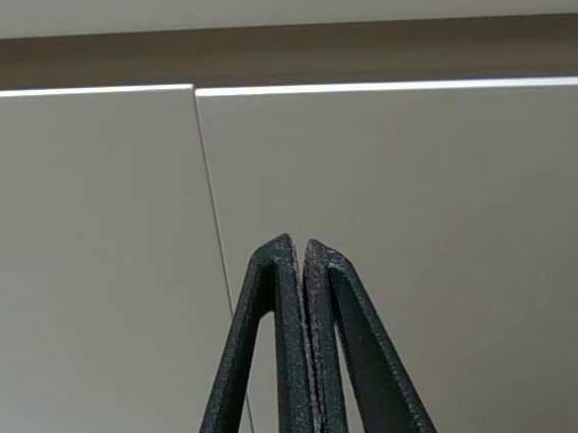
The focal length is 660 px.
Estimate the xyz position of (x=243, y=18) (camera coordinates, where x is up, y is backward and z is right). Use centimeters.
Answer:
(7.8, -27.1, -1.9)

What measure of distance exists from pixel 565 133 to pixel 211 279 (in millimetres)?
191

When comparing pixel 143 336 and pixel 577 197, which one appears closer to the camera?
pixel 577 197

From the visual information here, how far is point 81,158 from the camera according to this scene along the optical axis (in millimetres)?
316

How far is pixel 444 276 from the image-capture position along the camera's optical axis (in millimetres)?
354

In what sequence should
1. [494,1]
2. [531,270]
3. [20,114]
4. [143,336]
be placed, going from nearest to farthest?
[494,1], [20,114], [531,270], [143,336]

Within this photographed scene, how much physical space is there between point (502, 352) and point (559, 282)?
0.205 feet

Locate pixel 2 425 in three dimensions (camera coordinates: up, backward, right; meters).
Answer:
(-0.162, -0.484, -0.223)

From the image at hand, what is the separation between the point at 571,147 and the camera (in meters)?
0.30

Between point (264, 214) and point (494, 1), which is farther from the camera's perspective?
point (264, 214)

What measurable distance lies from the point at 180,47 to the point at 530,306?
23.0cm

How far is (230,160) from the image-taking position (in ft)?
1.02

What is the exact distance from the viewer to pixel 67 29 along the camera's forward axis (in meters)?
0.28

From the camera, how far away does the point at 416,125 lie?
297 mm

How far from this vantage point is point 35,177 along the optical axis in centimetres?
32.4

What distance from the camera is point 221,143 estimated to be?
0.31 meters

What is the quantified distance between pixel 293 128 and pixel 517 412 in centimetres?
25.9

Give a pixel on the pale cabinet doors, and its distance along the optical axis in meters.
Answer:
(507, 312), 0.369 meters
